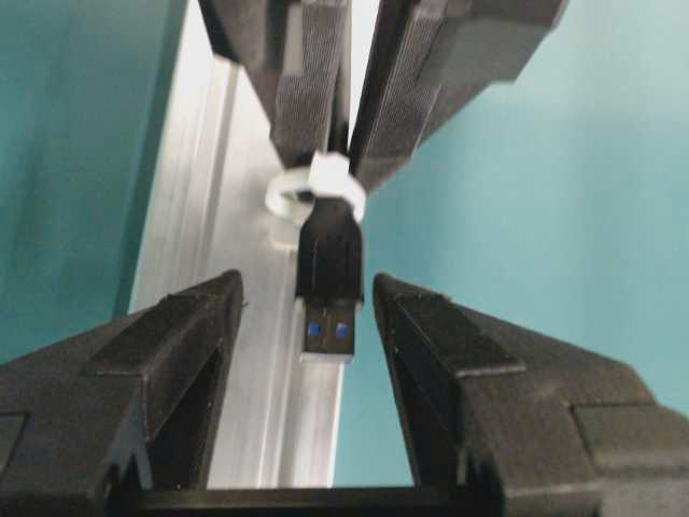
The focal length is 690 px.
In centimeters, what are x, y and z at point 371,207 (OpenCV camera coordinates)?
(1.4, -1.6, 22.8)

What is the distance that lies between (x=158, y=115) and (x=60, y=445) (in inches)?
6.53

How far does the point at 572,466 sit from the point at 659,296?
18.7 centimetres

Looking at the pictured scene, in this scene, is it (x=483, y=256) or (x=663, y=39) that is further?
(x=663, y=39)

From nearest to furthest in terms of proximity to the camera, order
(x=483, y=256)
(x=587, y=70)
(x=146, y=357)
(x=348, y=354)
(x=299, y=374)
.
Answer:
(x=146, y=357)
(x=348, y=354)
(x=299, y=374)
(x=483, y=256)
(x=587, y=70)

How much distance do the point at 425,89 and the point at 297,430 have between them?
0.107 m

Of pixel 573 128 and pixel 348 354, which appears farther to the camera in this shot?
pixel 573 128

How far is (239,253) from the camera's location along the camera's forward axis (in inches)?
7.71

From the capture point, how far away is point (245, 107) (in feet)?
0.675

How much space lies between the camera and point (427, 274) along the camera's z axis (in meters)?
0.224

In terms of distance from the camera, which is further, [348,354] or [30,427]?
[348,354]

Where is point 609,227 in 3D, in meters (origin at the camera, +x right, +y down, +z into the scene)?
(0.097, -0.010, 0.238)

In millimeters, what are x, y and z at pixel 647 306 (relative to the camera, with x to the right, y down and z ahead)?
(107, 17, 232)

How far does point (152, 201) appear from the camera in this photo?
19.4 cm

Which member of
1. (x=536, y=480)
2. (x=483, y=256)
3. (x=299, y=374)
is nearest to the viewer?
(x=536, y=480)

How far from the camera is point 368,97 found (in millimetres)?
132

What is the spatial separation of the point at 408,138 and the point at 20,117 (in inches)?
5.56

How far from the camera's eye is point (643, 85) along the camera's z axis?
25.5 cm

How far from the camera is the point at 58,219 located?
209 mm

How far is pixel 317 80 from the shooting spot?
0.403 feet

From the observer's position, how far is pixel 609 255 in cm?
23.5

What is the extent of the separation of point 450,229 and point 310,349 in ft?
0.325
